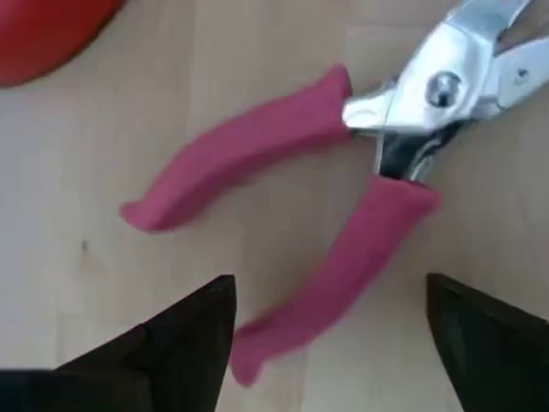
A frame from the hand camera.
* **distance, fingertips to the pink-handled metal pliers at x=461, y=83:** 2.4 inches
